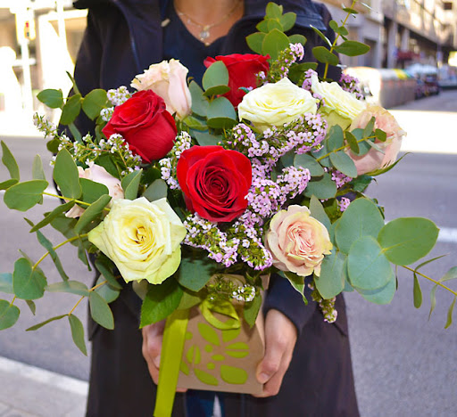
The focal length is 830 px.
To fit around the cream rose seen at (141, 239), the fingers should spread 8.0 centimeters.
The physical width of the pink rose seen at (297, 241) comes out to 7.0 centimeters.
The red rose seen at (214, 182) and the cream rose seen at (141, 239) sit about 8.7 centimeters from each other.
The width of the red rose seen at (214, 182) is 7.7 centimeters.
